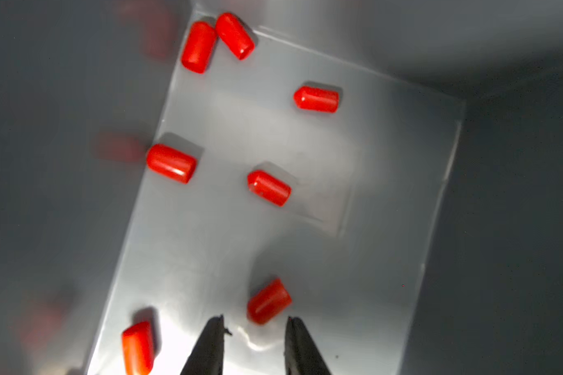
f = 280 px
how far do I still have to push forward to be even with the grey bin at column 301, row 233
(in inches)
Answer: 1.3
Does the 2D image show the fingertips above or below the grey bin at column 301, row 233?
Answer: below
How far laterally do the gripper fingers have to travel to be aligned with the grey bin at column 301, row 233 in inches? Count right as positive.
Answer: +0.7
